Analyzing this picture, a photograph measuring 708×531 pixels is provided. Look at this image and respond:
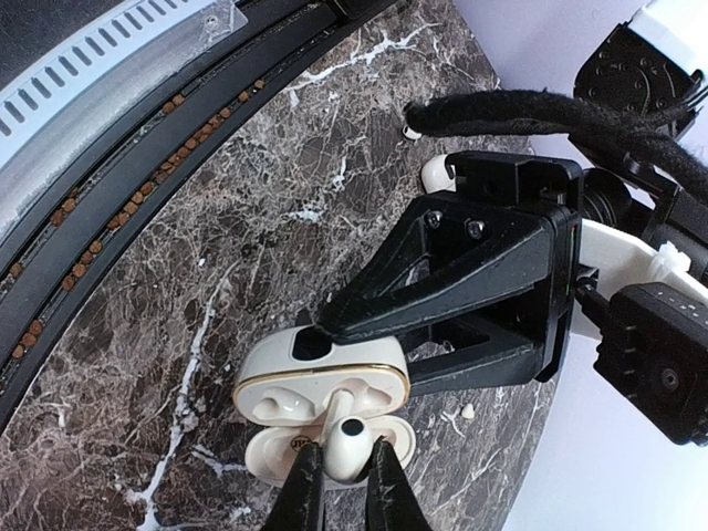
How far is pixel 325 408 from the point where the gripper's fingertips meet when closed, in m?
0.018

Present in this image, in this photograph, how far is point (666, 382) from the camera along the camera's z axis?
0.264 feet

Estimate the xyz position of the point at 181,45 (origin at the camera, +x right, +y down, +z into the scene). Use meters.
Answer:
(-0.110, -0.150, 0.212)

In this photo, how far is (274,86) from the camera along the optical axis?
0.264 m

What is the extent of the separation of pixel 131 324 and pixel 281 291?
10.7cm

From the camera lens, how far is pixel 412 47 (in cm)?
37.5

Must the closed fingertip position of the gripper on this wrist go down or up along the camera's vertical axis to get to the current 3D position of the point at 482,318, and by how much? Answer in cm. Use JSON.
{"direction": "up", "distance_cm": 3.0}

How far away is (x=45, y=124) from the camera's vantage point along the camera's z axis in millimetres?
160

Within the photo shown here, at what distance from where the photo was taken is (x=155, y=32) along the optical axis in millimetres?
199

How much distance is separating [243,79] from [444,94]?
0.260 metres

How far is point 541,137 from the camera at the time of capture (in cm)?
58.1

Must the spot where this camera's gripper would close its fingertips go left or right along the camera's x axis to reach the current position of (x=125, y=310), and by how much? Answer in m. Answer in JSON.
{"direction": "left", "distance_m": 0.128}

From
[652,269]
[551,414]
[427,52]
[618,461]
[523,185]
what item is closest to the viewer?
[652,269]

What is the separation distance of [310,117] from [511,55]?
0.416 m

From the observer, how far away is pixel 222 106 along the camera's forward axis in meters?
0.238

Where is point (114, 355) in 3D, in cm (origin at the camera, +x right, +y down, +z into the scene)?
(-13.4, 5.2, 19.0)

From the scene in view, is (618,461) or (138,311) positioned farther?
(618,461)

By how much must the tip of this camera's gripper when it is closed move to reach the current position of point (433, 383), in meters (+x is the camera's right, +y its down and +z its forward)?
(0.030, -0.012, 0.031)

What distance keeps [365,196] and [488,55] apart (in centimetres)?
39.4

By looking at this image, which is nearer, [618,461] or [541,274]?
[541,274]

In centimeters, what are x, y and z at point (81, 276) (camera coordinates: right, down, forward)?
(-14.9, 0.6, 18.1)

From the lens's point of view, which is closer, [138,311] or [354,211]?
[138,311]

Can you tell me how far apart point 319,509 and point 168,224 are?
19.5cm

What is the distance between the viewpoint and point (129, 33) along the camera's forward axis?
188mm

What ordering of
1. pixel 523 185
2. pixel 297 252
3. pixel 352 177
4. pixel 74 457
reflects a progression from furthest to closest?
pixel 352 177 → pixel 297 252 → pixel 74 457 → pixel 523 185

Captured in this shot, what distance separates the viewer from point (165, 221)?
0.213 meters

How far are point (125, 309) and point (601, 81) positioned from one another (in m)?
0.295
